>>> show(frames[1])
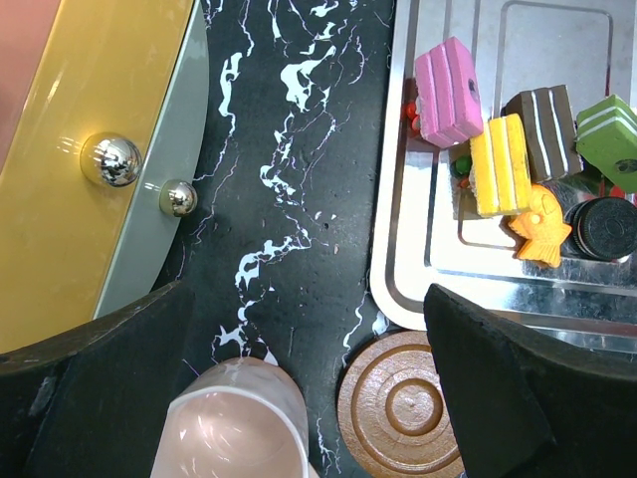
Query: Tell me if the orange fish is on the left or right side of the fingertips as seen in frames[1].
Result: Right
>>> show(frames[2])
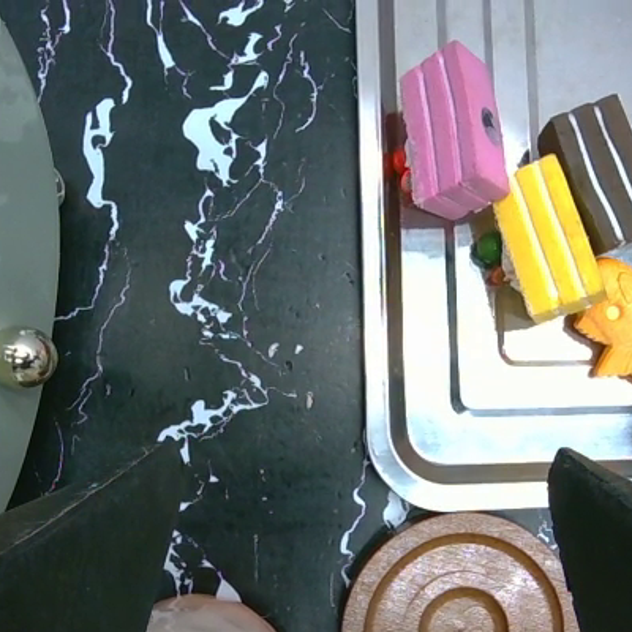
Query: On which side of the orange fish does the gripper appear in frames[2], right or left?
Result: Left
